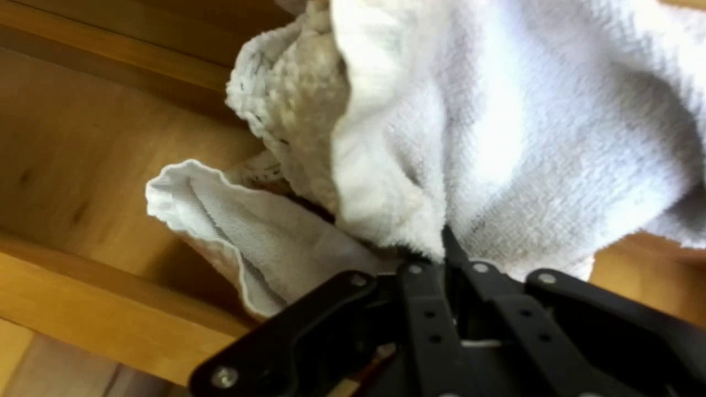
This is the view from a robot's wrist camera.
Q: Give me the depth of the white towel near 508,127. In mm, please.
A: 136 millimeters.
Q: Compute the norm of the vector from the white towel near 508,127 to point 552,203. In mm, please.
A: 30 millimeters.
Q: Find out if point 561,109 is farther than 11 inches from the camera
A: No.
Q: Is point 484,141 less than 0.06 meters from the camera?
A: No.
